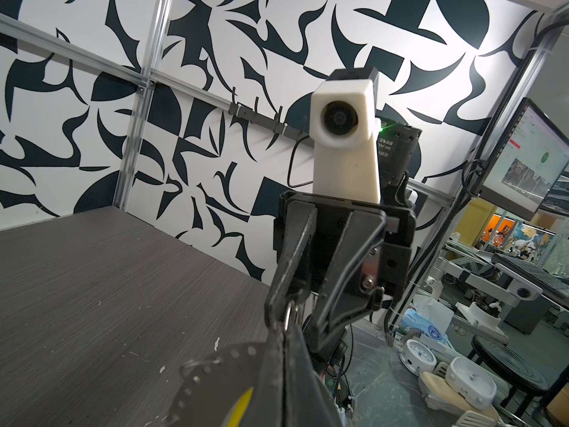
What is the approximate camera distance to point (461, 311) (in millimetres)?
1132

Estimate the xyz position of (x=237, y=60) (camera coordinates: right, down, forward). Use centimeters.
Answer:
(-14.7, -44.9, 72.8)

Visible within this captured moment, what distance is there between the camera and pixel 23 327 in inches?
15.44

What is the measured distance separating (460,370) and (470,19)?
2.744 ft

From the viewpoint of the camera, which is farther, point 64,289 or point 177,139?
point 177,139

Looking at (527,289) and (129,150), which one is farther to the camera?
(129,150)

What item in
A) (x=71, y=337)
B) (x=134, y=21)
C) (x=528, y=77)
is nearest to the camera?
(x=71, y=337)

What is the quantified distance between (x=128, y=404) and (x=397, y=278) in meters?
0.426

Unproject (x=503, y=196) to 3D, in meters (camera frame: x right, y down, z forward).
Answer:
(0.538, -0.039, 0.589)

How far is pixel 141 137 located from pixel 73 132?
8.12 inches

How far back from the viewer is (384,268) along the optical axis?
0.165m

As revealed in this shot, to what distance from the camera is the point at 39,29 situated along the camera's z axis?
47.3 cm

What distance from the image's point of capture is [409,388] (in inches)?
23.88

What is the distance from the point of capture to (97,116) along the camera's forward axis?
0.690 m

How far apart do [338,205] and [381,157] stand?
0.085 meters

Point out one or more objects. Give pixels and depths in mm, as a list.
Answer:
- monitor [524, 158]: 560 mm

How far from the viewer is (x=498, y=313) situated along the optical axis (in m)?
1.047

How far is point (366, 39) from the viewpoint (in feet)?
2.151
